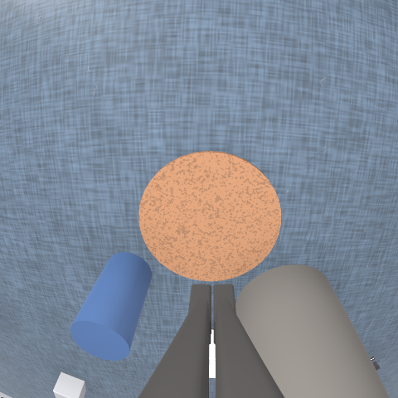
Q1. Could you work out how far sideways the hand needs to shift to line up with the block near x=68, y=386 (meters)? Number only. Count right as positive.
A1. -0.185

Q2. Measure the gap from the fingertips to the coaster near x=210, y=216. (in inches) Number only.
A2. 2.6

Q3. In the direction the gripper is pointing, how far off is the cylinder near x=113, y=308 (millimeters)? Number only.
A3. 14

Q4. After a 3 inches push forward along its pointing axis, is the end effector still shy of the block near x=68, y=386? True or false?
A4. False.

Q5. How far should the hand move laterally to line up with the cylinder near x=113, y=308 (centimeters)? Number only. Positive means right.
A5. -5.5

